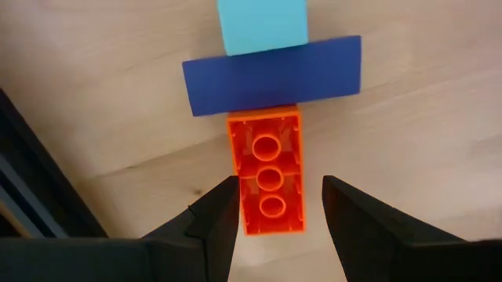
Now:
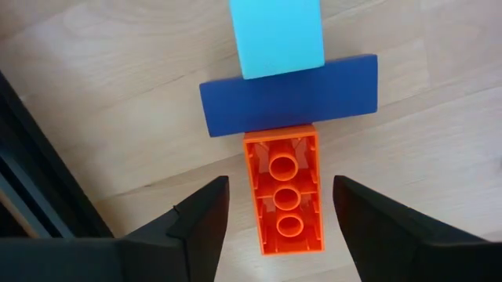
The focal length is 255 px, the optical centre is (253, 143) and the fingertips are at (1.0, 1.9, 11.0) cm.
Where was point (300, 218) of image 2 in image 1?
[283, 199]
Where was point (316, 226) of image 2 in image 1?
[298, 207]
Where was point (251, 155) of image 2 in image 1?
[234, 135]
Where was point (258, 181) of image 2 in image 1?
[241, 161]
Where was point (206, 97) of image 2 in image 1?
[189, 76]
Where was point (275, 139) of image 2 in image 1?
[259, 119]
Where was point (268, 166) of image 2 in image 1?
[251, 146]
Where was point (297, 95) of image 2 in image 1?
[280, 74]
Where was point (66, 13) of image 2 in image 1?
out of view
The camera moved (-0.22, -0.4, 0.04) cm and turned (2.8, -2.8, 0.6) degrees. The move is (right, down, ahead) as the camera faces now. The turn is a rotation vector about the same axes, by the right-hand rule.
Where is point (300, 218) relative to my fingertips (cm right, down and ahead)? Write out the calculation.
Same point in image 1: (283, 199)
Lens distortion: small
Without the rotation = (283, 199) rotated by (-2.8, 2.8, -0.6) degrees = (297, 212)
Shift in y = 212 − 218 = -6 px, too small to triangulate
Depth by eye ≈ 12.9 cm
Right of the camera = (x − centre x) × depth / focal length = (300 − 253) × 12.9 / 255 = 2.4 cm
Down from the camera = (y − centre y) × depth / focal length = (218 − 143) × 12.9 / 255 = 3.8 cm
Offset = (right, down, depth) − fingertips = (2.4, 3.8, 12.9) − (1.0, 1.9, 11.0) = (1.4, 1.9, 1.9) cm
Between the fingers? no
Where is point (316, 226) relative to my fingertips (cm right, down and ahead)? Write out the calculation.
Same point in image 1: (298, 207)
Lens distortion: small
Without the rotation = (298, 207) rotated by (-2.8, 2.8, -0.6) degrees = (312, 221)
Shift in y = 221 − 226 = -5 px, too small to triangulate
Depth by eye ≈ 13.6 cm
Right of the camera = (x − centre x) × depth / focal length = (316 − 253) × 13.6 / 255 = 3.4 cm
Down from the camera = (y − centre y) × depth / focal length = (226 − 143) × 13.6 / 255 = 4.4 cm
Offset = (right, down, depth) − fingertips = (3.4, 4.4, 13.6) − (1.0, 1.9, 11.0) = (2.4, 2.5, 2.6) cm
Between the fingers? no
